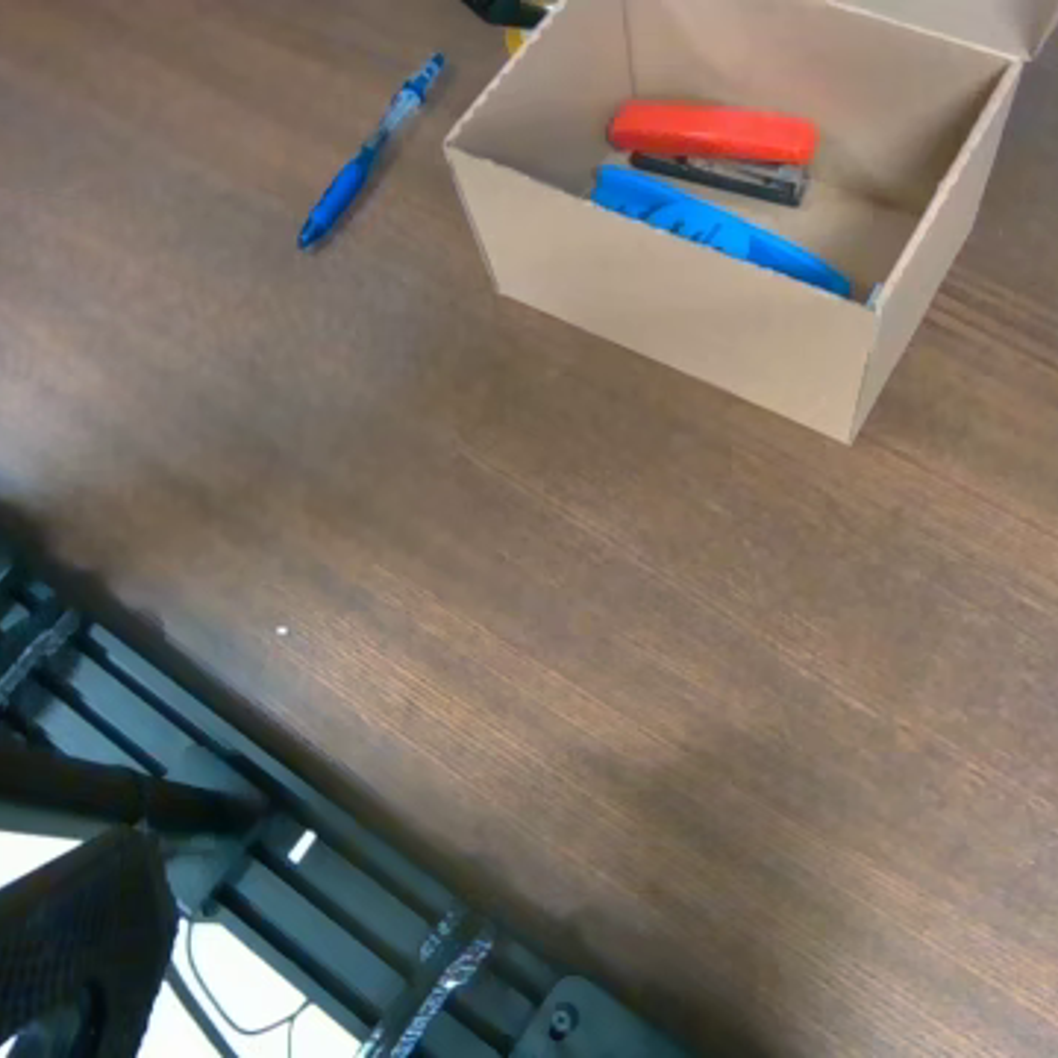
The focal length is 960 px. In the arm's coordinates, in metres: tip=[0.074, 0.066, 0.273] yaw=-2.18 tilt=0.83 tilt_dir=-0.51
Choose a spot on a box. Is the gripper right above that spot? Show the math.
Box: pixel (894, 72)
Spot straight below the gripper: (712, 913)
Offset right in the image: about 0.090 m
Offset up in the image: about 0.335 m
Image right, in the arm's axes = (cos(yaw), sin(yaw)) = (cos(-2.18), sin(-2.18)) = (-0.572, -0.820)
Image up, in the arm's axes = (-sin(yaw), cos(yaw)) = (0.820, -0.572)
Move = offset right * image right + offset up * image up = 0.090 * (-0.572, -0.820) + 0.335 * (0.820, -0.572) = (0.223, -0.265) m
Goal = tip + move = (0.074, 0.066) + (0.223, -0.265) = (0.297, -0.199) m
Distance to move = sqrt(0.223^2 + (-0.265)^2) = 0.346 m
Lined up (within 0.02 m)? 0.346 >= 0.02, so no
